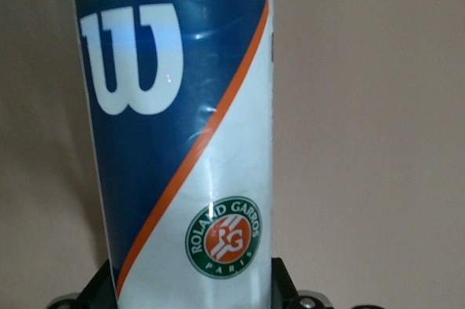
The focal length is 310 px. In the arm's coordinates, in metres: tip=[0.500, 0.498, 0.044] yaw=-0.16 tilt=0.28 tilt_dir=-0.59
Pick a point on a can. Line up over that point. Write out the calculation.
Can: at (190, 165)
Spot straight below the gripper: (180, 231)
Error right in the picture ≈ -0.011 m (as if seen from straight overhead; perspective puts the point's pixel right of the landing spot)
Error up in the picture ≈ 0.072 m
Picture right, in the arm's axes = (cos(yaw), sin(yaw)) = (cos(-0.16), sin(-0.16)) = (0.987, -0.159)
Picture up, in the arm's axes = (-sin(yaw), cos(yaw)) = (0.159, 0.987)
Move = error right * picture right + error up * picture up = -0.011 * (0.987, -0.159) + 0.072 * (0.159, 0.987) = (0.001, 0.073) m
New position = tip + move = (0.500, 0.498) + (0.001, 0.073) = (0.501, 0.571) m
Length of the move = sqrt(0.001^2 + 0.073^2) = 0.073 m
Lined up already (within 0.02 m)? 0.073 >= 0.02, so no
